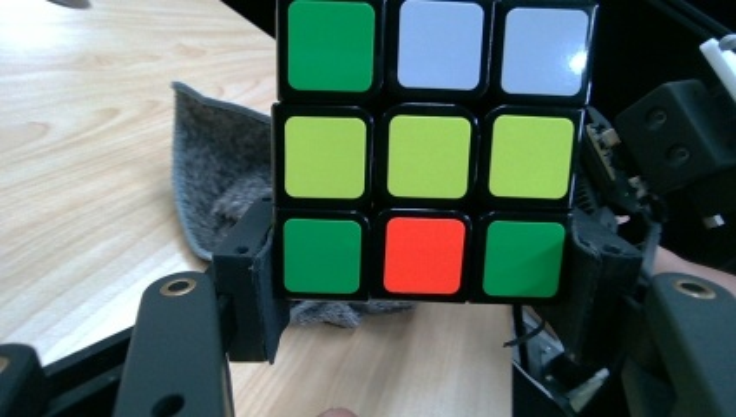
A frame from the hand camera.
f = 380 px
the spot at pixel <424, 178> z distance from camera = 8 centimeters
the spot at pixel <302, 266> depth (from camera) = 8 centimeters
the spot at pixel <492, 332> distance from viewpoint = 30 centimeters
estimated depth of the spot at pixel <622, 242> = 7 centimeters
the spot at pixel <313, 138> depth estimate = 8 centimeters
